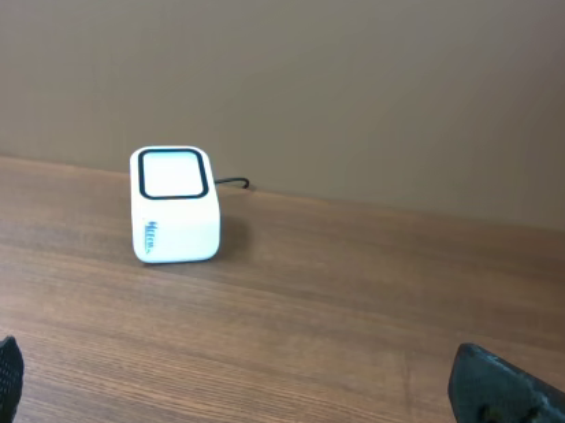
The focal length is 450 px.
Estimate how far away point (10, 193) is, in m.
0.59
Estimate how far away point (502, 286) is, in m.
0.46
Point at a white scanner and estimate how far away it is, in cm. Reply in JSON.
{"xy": [175, 203], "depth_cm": 44.9}
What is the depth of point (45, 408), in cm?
29.6
